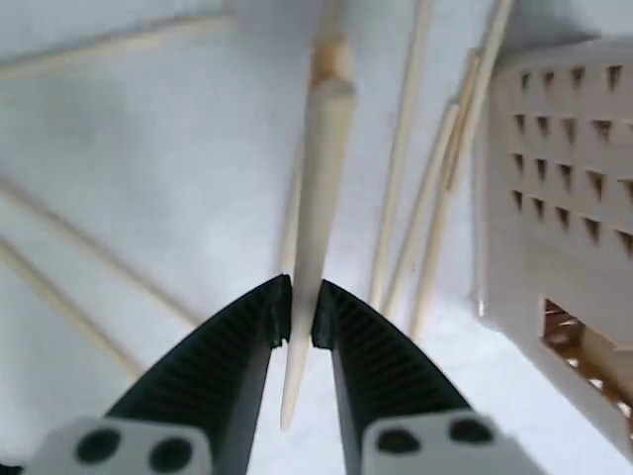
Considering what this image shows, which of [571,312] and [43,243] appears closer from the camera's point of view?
[571,312]

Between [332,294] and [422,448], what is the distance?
2.59 inches

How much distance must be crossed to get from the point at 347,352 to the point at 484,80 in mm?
145

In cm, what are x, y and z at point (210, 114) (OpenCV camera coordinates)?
(-4.9, -5.2, 19.0)

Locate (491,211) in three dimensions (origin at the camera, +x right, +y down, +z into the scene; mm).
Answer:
(78, -13, 212)

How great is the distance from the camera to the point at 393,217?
21.5 centimetres

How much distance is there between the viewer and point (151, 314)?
0.216 m

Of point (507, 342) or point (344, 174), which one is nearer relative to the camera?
point (344, 174)

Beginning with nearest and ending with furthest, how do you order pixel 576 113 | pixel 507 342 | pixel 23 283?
pixel 576 113 → pixel 23 283 → pixel 507 342

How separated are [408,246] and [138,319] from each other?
136 millimetres

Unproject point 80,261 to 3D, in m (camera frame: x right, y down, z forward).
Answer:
(-0.112, 0.011, 0.203)

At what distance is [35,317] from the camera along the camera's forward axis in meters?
0.209

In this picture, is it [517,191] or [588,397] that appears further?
[517,191]

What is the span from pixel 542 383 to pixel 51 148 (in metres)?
0.279

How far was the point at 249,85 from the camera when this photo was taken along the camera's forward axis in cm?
18.8

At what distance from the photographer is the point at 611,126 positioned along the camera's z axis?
129mm

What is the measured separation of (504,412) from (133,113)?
0.829 feet

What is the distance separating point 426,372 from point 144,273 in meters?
0.156

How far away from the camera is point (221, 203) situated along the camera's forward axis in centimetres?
20.3

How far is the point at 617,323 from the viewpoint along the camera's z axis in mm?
140

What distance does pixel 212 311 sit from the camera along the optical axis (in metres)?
0.219

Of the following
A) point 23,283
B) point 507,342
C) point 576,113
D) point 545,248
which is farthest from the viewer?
point 507,342

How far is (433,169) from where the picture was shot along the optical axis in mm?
210
